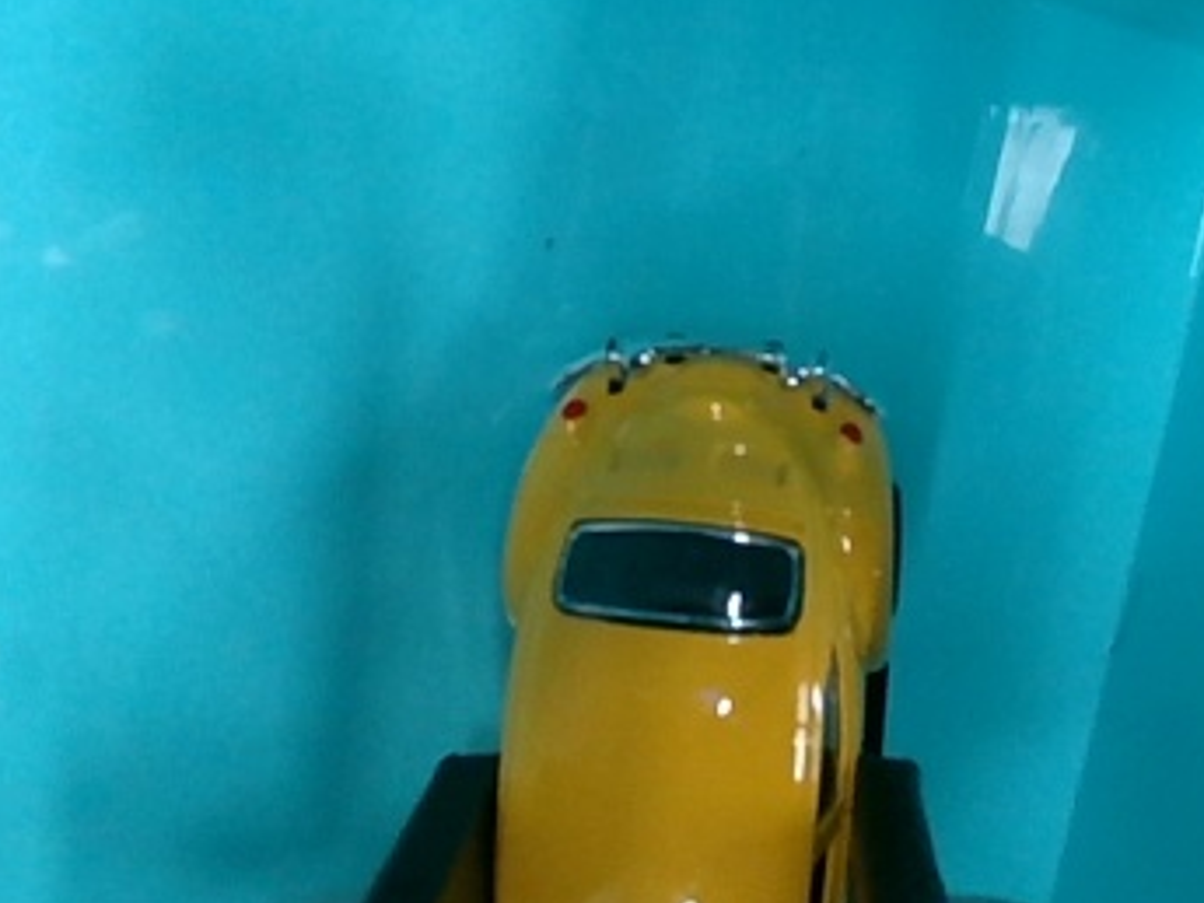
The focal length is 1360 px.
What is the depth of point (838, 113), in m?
0.18
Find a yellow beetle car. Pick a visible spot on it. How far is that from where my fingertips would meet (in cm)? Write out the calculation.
Where the fingertips would meet: at (674, 836), depth: about 16.4 cm
Yellow beetle car: at (677, 768), depth: about 13.7 cm
Forward = object depth - fingertip depth = 13.7 - 16.4 = -2.7 cm
Right of the fingertips: about 0.2 cm
Down from the fingertips: about -1.7 cm
Total distance = sqrt(forward^2 + right^2 + down^2) = sqrt((-2.7)^2 + 0.2^2 + (-1.7)^2) = 3.2 cm
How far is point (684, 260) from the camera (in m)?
0.18
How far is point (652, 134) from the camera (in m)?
0.17
